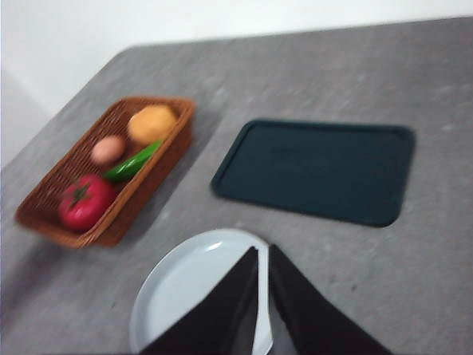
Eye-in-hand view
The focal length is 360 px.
1. For the tomato at column 88, row 198 to end up at the plate at column 179, row 282, does it shift right or left?
(A) right
(B) left
(A) right
2. On the screen, to get to the plate at column 179, row 282, which vertical direction does the tomato at column 88, row 198 need to take?
(A) down
(B) up
(A) down
